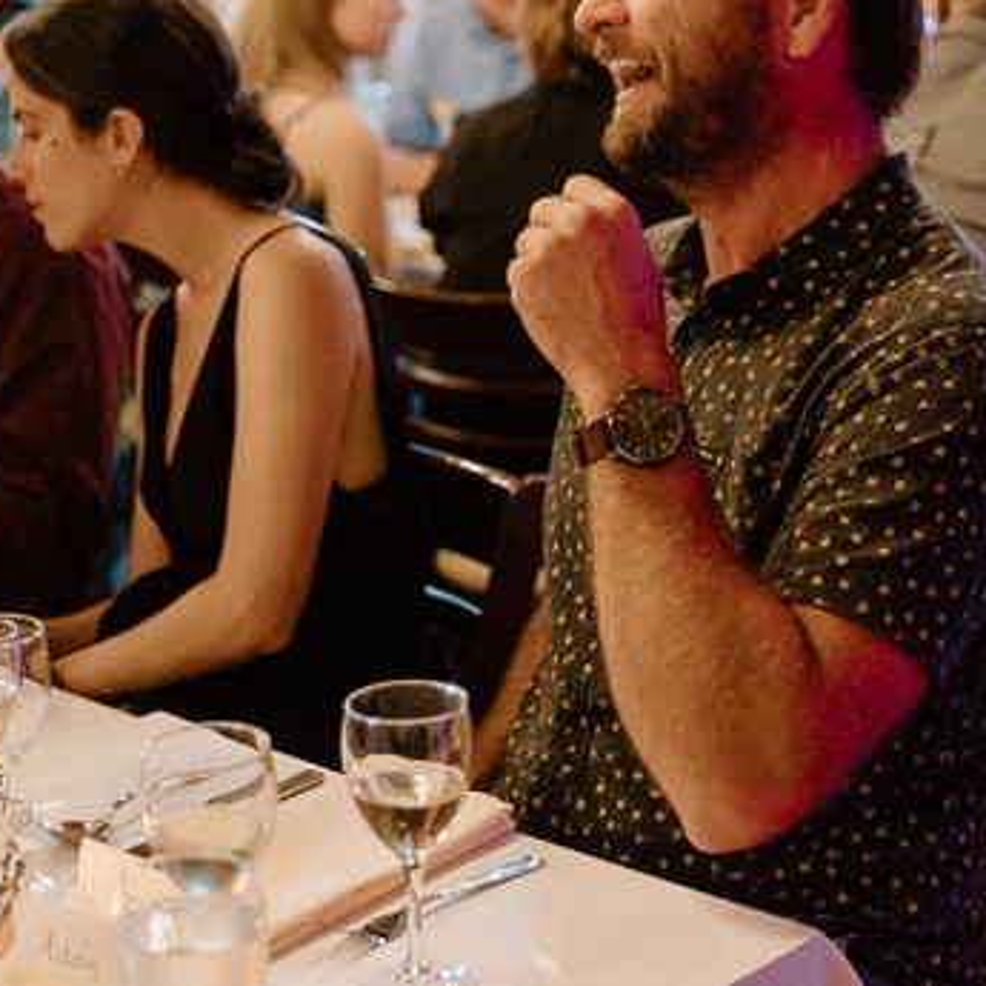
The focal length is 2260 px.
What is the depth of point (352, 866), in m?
1.661
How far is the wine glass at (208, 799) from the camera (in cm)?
150.3
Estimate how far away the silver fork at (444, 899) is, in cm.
163.5
